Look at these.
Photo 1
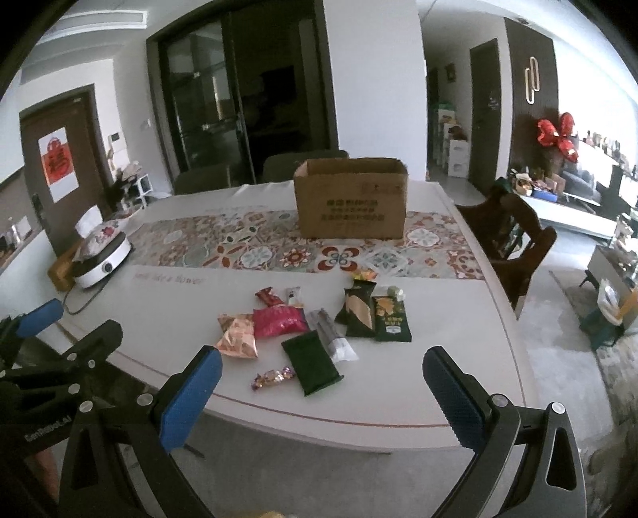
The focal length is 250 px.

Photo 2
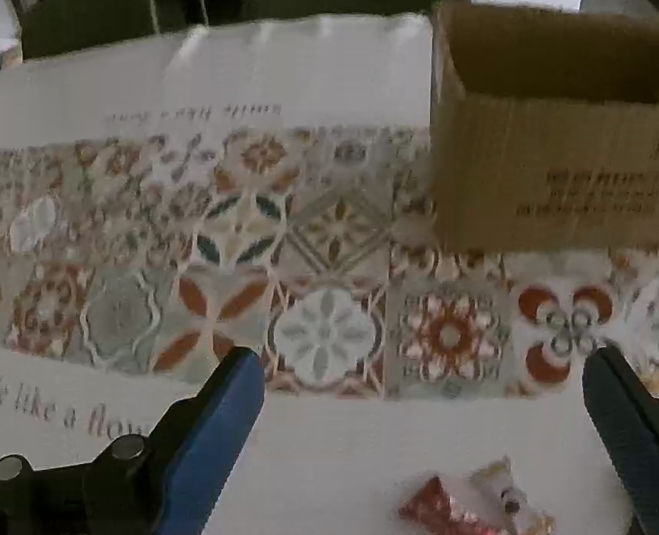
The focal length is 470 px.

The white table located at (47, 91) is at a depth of 667 mm.
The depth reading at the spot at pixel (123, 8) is 707 mm.
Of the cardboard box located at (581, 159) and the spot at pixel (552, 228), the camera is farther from the spot at pixel (552, 228).
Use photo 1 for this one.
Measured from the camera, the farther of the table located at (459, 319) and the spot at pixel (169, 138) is the spot at pixel (169, 138).
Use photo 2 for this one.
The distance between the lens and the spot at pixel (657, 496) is 67 mm.
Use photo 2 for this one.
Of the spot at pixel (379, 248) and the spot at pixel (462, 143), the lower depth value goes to the spot at pixel (462, 143).
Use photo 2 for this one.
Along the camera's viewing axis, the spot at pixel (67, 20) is 730 mm out.
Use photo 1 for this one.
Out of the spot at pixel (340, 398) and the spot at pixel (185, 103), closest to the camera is the spot at pixel (340, 398).
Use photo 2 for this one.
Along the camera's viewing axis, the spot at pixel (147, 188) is 463 mm out.
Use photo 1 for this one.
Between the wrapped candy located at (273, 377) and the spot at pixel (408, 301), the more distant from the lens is the spot at pixel (408, 301).
